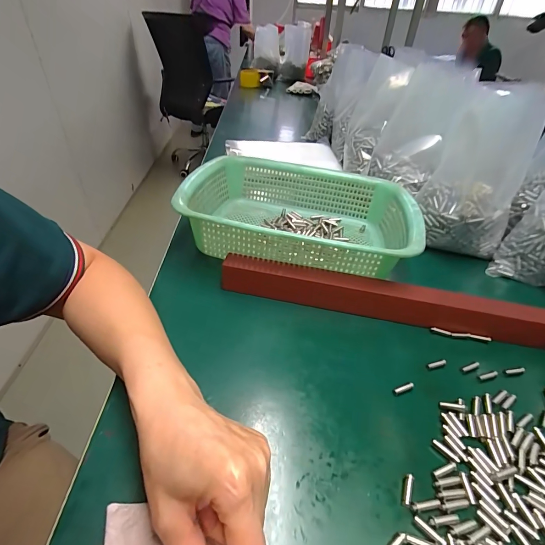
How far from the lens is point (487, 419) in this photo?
280mm

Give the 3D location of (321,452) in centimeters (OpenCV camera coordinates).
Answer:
(3.8, 14.0, 25.1)

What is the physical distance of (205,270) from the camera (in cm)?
40.6

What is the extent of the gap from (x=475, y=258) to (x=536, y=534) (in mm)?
355

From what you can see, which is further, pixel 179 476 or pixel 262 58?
pixel 262 58

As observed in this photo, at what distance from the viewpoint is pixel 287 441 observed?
0.255 meters

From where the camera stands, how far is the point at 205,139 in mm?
2468

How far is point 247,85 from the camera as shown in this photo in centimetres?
137.4

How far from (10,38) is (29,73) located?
113mm

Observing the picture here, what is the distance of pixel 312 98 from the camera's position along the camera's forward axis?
4.381 feet

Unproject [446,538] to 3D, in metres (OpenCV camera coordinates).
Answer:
(0.113, 0.173, 0.211)

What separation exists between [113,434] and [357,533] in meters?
0.185

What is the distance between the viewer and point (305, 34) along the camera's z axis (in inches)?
49.13

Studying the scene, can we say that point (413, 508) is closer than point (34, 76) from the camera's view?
Yes

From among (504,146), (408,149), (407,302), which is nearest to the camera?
(407,302)

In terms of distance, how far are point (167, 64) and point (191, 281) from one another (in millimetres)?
2172

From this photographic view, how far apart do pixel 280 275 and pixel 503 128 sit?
0.353 meters

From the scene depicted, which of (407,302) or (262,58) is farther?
(262,58)

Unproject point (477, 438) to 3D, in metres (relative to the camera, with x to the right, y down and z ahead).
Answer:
(0.169, 0.136, 0.266)

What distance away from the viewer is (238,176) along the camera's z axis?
52.4cm

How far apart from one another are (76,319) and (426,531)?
310 mm

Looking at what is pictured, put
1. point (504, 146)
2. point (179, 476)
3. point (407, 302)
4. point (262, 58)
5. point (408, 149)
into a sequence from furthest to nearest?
point (262, 58) > point (408, 149) > point (504, 146) > point (407, 302) > point (179, 476)

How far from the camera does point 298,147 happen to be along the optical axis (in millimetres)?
760
